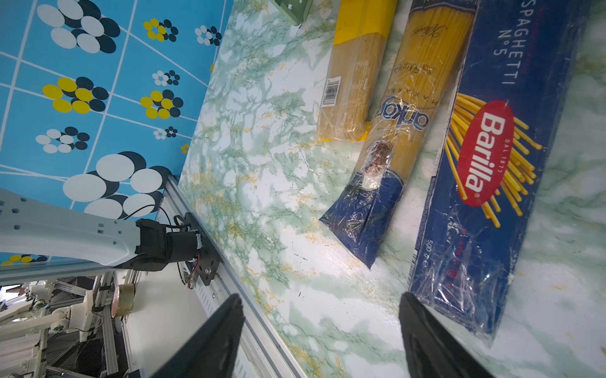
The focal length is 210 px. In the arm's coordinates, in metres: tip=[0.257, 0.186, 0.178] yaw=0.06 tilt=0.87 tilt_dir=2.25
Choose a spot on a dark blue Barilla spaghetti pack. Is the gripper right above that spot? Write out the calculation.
Dark blue Barilla spaghetti pack: at (527, 34)
Where the gripper would land: (406, 259)
Gap right in the image: about 0.117 m
Gap up in the image: about 0.173 m
Image right, in the arm's axes = (cos(yaw), sin(yaw)) = (cos(0.06), sin(0.06)) = (0.998, 0.060)
Image up, in the arm's axes = (-sin(yaw), cos(yaw)) = (-0.060, 0.998)
Move = gap right * image right + gap up * image up = 0.117 * (0.998, 0.060) + 0.173 * (-0.060, 0.998) = (0.106, 0.180) m
New position = tip + move = (0.257, 0.186) + (0.106, 0.180) = (0.363, 0.366) m
Distance to move = sqrt(0.106^2 + 0.180^2) = 0.209 m
Lined up (within 0.02 m)? 0.209 >= 0.02, so no
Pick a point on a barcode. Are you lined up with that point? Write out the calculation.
Barcode: at (329, 100)
Where the gripper would land: (406, 259)
Gap right in the image: about -0.074 m
Gap up in the image: about 0.191 m
Image right, in the arm's axes = (cos(yaw), sin(yaw)) = (cos(0.06), sin(0.06)) = (0.998, 0.060)
Image up, in the arm's axes = (-sin(yaw), cos(yaw)) = (-0.060, 0.998)
Move = gap right * image right + gap up * image up = -0.074 * (0.998, 0.060) + 0.191 * (-0.060, 0.998) = (-0.085, 0.186) m
New position = tip + move = (0.257, 0.186) + (-0.085, 0.186) = (0.172, 0.372) m
Distance to move = sqrt((-0.085)^2 + 0.186^2) = 0.205 m
Lined up (within 0.02 m)? 0.205 >= 0.02, so no
